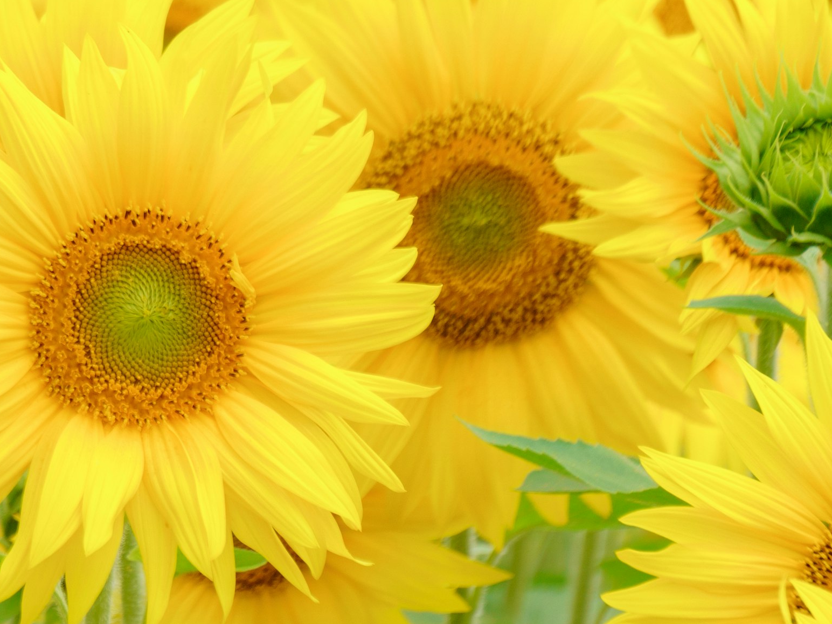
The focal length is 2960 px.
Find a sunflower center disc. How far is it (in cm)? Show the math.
Location: (486, 223)
Edge pixels: (451, 111), (523, 339)
Span in the image = sqrt((523 - 451)**2 + (339 - 111)**2) = 239 px
True span ~ 8.1 cm
Depth = focal length * true span / span in the image = 2960 * 8.1 / 239 = 100.3 cm
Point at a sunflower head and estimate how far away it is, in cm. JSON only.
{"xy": [821, 169], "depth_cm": 86.6}
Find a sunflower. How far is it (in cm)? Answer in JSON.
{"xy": [136, 312], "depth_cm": 86.7}
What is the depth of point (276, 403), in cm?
86.4
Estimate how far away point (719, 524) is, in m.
0.825
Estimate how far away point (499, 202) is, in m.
1.003
